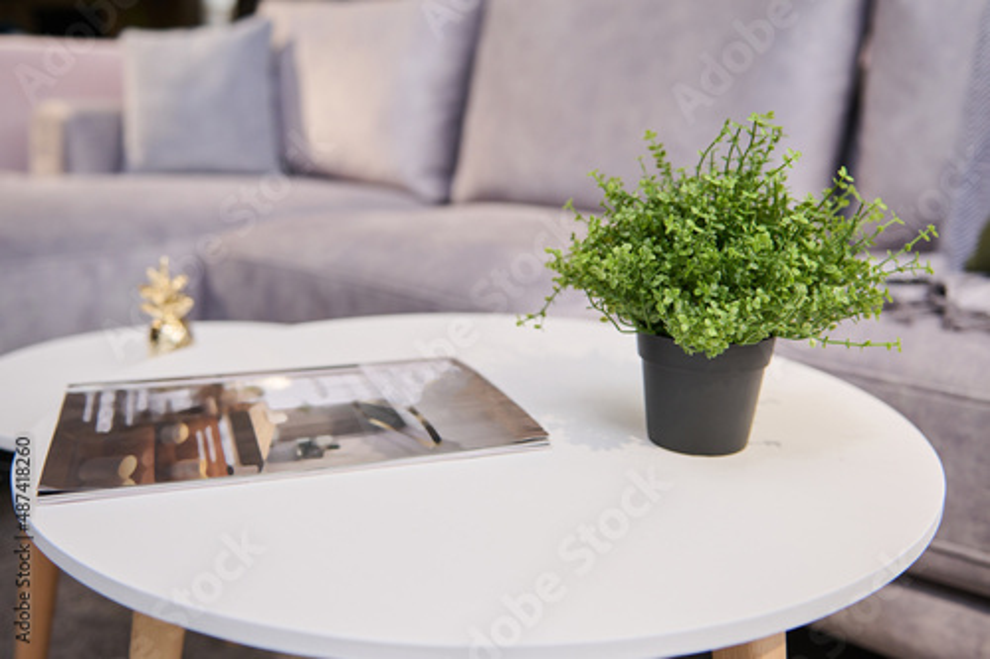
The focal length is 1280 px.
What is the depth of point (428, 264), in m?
1.968
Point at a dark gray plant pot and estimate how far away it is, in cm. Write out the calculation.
Pixel: (701, 394)
Edge pixels: (646, 396), (759, 392)
Apparent size = √((759 − 646)² + (396 − 392)²) = 113 px
Physical size ≈ 10.2 cm
Depth = focal length × physical size ÷ apparent size = 1280 × 10.2 ÷ 113 = 115.5 cm
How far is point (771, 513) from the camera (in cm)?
108.4
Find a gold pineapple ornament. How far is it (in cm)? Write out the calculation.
Pixel: (167, 309)
Edge pixels: (161, 258), (171, 351)
Apparent size = √((171 − 161)² + (351 − 258)²) = 94 px
Physical size ≈ 12.3 cm
Depth = focal length × physical size ÷ apparent size = 1280 × 12.3 ÷ 94 = 167.5 cm
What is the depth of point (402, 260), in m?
2.005
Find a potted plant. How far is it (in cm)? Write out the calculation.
Pixel: (723, 276)
Edge pixels: (521, 319), (878, 200)
Apparent size = √((878 − 521)² + (319 − 200)²) = 376 px
Physical size ≈ 33.1 cm
Depth = focal length × physical size ÷ apparent size = 1280 × 33.1 ÷ 376 = 112.7 cm
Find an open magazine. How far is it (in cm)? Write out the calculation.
Pixel: (274, 426)
Edge pixels: (52, 446), (527, 414)
Apparent size = √((527 − 52)² + (446 − 414)²) = 476 px
Physical size ≈ 45.0 cm
Depth = focal length × physical size ÷ apparent size = 1280 × 45.0 ÷ 476 = 121.0 cm
